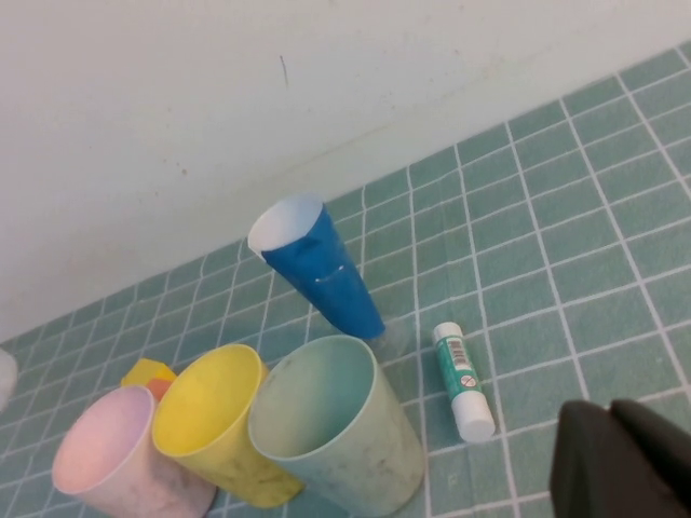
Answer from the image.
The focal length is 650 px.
State how much farther from the camera the spot at (206, 180) is than the spot at (316, 375). A rough figure will do. 27 cm
What distance separates the spot at (53, 409) from the camera? A rough figure will do. 60 cm
From the camera's point of view, is the spot at (391, 460) more than 20 cm away? (Y/N) Y
Depth estimate for the spot at (459, 255), please. A rough figure will do. 48 cm
What's the camera's distance to the spot at (65, 392)? A rough figure will do. 62 cm
Give an estimate of the distance between the spot at (53, 409) and the spot at (206, 180). A rough figure will do. 26 cm
